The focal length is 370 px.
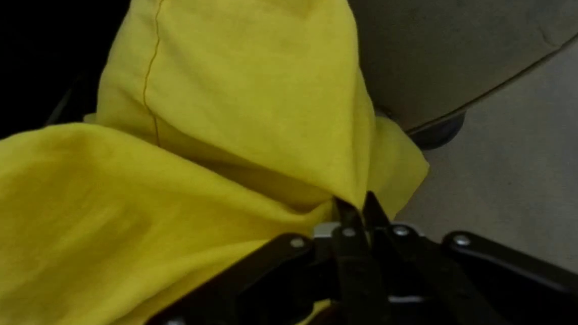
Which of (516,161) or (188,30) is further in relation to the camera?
(516,161)

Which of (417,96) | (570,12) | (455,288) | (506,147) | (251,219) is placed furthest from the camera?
(506,147)

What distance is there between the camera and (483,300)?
86 mm

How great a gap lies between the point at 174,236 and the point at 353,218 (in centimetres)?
9.0

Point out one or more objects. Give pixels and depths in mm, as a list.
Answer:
- yellow pillow (251,85): 178 mm

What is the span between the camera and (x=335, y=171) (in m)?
0.164

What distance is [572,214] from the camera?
115.5 cm

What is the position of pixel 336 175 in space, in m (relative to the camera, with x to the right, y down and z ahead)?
(0.021, 0.006, 0.163)

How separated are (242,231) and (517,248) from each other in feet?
3.873

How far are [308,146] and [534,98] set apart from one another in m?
1.255

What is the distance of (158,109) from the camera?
185 mm

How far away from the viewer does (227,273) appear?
10.3cm

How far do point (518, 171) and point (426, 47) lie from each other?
0.894 meters

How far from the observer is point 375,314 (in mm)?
80

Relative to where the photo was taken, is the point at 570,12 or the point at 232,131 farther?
the point at 570,12

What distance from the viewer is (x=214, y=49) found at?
179 millimetres

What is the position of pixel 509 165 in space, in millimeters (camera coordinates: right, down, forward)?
(659, 9, 1109)

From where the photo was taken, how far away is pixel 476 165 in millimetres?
1079
